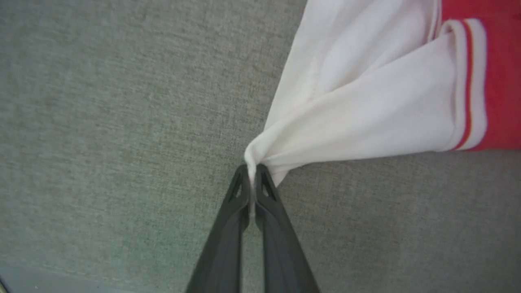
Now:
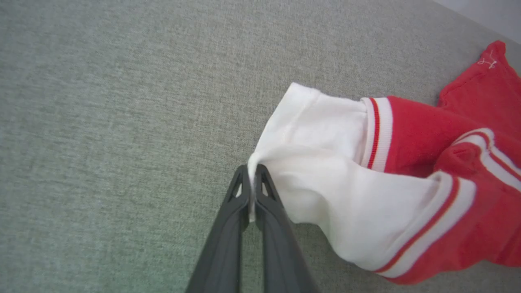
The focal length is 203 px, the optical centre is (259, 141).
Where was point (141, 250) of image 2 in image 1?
[264, 118]
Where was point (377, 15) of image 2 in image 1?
out of view
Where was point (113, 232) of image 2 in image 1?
[236, 96]
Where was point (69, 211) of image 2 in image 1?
[190, 68]
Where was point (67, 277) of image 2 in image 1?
[189, 136]
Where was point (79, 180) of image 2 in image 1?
[199, 37]
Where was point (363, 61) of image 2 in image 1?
out of view
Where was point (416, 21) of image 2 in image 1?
out of view
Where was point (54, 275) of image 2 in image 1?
[175, 133]
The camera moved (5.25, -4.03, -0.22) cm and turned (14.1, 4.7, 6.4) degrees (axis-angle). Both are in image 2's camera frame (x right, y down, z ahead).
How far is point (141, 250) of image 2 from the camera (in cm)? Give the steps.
Match in image 1: (264, 118)
Lens distortion: small
Corrected for the turn = (264, 118) rotated by (-14.1, -4.7, -6.4) degrees = (247, 169)
Disparity in x = 247 - 141 = 106 px
Pixels from centre = 247 - 259 = -12 px
Depth = (focal length * move right - pixels from centre * move ahead) / disparity = (203 * 5.25 - (-12) * (-0.22)) / 106 = (1065.75 - 2.64) / 106 = 1063.11 / 106 = 10.0 cm
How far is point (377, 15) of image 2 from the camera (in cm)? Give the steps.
Match in image 1: out of view, so can't triangulate
Depth ≈ 20.5 cm
